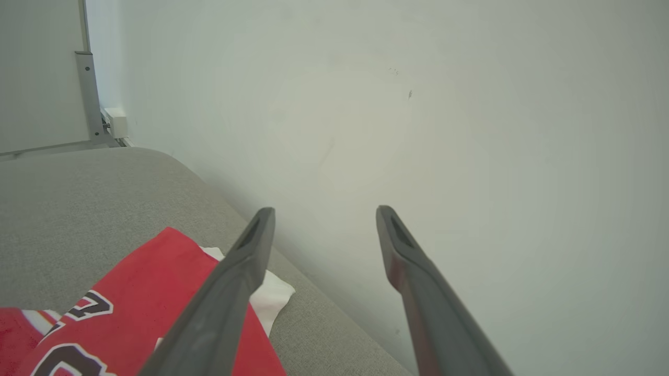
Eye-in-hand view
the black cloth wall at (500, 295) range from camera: No black cloth wall in view
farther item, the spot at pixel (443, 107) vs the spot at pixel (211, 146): The spot at pixel (211, 146)
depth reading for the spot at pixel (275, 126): 0.47 m
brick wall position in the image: Not in the image
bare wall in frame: YES
